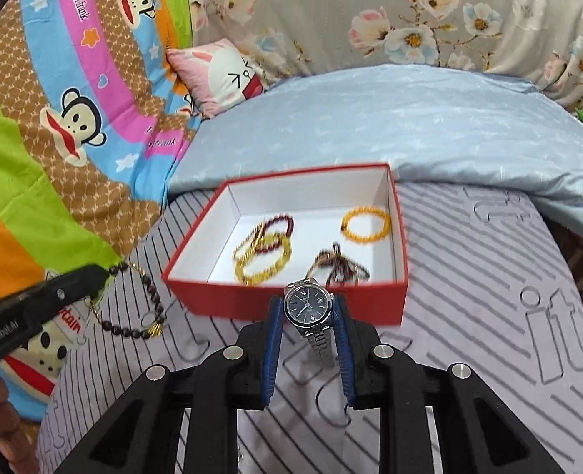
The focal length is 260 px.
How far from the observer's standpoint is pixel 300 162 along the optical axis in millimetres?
407

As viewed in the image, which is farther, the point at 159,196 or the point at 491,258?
the point at 159,196

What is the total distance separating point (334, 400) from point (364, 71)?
1.08 m

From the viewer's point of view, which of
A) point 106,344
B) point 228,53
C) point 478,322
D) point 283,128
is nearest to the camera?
point 478,322

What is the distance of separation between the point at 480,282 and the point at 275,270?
0.737 feet

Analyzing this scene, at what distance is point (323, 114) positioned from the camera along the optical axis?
22.71 inches

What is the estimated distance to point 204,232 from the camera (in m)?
0.31

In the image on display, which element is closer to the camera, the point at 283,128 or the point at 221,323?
the point at 221,323

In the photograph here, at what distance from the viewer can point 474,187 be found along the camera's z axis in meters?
0.31

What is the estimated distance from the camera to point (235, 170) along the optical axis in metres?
0.45

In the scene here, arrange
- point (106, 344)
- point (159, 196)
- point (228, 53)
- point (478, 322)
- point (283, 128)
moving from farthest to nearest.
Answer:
point (228, 53), point (283, 128), point (159, 196), point (106, 344), point (478, 322)

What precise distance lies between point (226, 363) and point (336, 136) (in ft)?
1.51

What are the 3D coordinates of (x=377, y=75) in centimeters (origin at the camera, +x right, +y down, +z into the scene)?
(31.4, -61.6, 80.2)

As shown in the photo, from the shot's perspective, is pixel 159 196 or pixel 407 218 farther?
pixel 159 196

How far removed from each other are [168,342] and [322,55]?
3.681 feet

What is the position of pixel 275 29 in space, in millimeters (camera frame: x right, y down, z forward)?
(-85, -867, 826)

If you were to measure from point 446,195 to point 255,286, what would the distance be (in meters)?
0.29

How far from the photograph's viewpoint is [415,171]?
0.34 metres

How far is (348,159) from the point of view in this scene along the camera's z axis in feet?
1.24

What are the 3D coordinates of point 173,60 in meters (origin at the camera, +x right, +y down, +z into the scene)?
(-0.457, -0.665, 0.735)

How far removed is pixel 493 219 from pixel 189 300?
0.38m

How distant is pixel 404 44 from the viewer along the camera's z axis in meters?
0.74

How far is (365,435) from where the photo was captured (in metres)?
0.15
